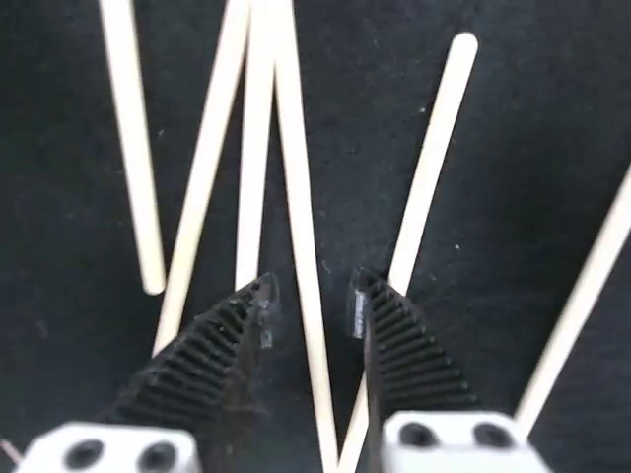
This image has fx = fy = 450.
[request] does the spot at pixel (409, 45) sit further than 160 millimetres away from the lens
[reply] No
[request] Which object lies further away from the lens, the spot at pixel (301, 188) or the spot at pixel (59, 392)?
[reply] The spot at pixel (59, 392)
[request] Along the viewing direction, how far away is the spot at pixel (619, 254)? A rough figure will do. Don't use digits.
[reply] One hundred twenty-six millimetres
[request] Taking depth into account, what's the distance between the spot at pixel (619, 254) and the spot at pixel (148, 247)? A rough figure will do. Don't use digits.
[reply] One hundred thirty-three millimetres
